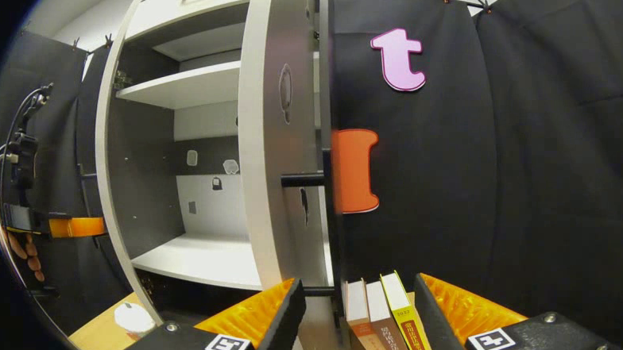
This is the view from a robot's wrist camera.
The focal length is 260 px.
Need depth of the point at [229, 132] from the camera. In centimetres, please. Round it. 31
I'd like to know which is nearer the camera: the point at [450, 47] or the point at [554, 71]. point at [554, 71]
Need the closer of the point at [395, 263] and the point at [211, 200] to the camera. point at [211, 200]
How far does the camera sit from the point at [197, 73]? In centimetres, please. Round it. 19
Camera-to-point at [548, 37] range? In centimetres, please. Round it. 21
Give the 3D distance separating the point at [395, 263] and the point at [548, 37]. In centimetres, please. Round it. 54
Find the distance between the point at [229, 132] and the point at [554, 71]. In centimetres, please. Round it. 50
